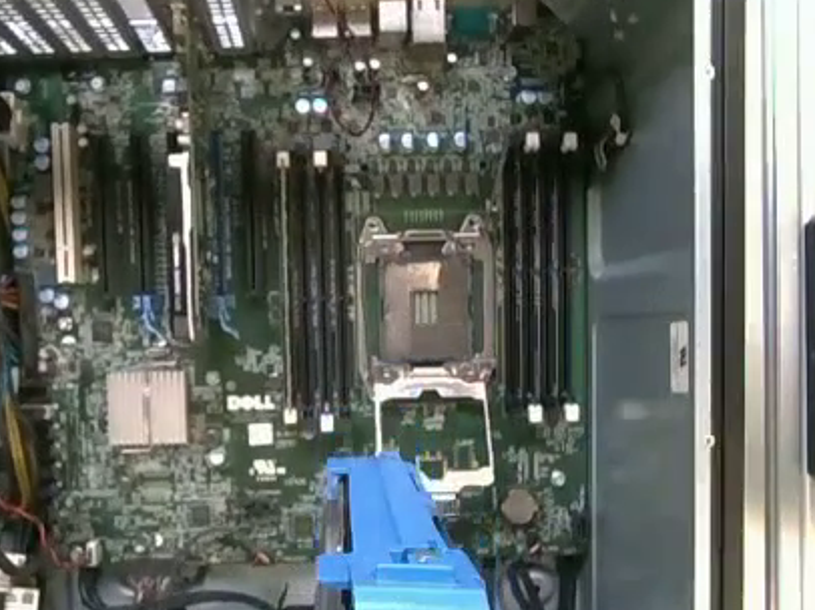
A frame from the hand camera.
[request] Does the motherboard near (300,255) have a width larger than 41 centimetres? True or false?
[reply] false
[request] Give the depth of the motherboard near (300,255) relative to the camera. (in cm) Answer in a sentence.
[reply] Seen from the camera, the motherboard near (300,255) lies at a depth of 44.4 centimetres.
